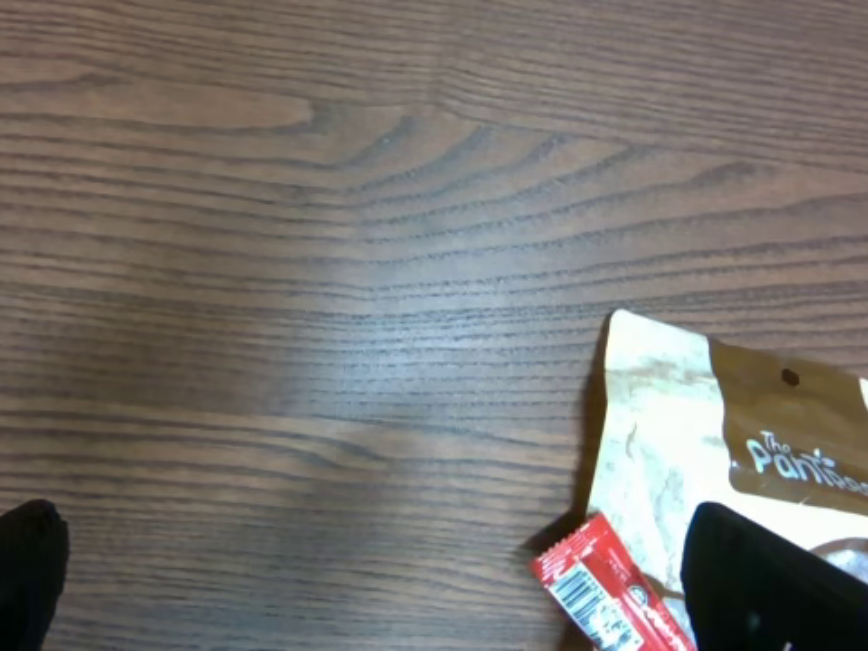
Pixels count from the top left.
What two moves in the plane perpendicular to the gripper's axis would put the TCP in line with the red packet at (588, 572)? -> right by 0.081 m; down by 0.101 m
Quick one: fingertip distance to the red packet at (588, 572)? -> 0.152 m
